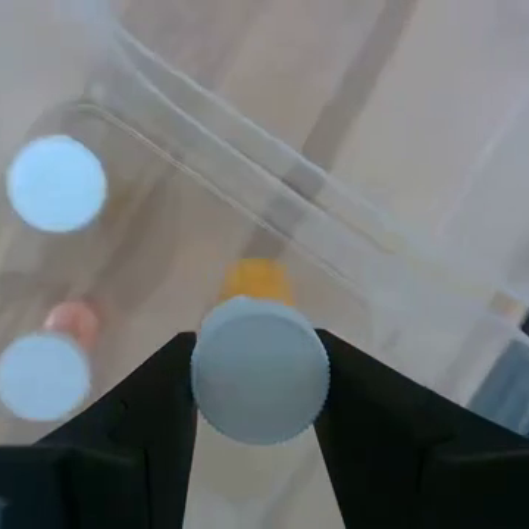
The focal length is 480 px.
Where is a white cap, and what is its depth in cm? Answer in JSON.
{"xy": [262, 366], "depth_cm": 8.5}
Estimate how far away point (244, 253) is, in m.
0.21
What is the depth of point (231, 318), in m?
0.09
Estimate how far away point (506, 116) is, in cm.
21.6
